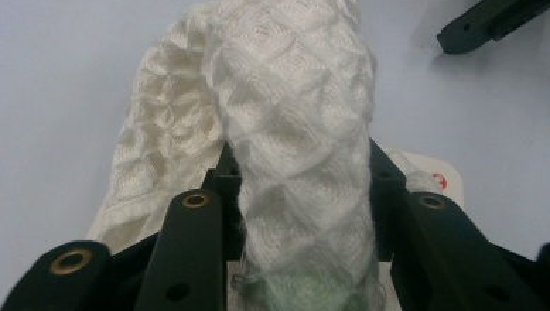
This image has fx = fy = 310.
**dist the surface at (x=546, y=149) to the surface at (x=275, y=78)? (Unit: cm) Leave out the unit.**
14.3

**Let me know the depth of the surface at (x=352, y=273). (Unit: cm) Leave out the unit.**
6.4

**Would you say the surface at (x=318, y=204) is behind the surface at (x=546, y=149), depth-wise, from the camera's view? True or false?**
false

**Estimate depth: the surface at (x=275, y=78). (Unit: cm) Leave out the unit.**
6.9

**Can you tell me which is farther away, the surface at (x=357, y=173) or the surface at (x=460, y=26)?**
surface at (x=460, y=26)

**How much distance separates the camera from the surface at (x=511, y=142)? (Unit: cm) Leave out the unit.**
13.9

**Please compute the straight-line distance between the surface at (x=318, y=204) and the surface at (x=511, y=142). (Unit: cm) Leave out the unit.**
12.6

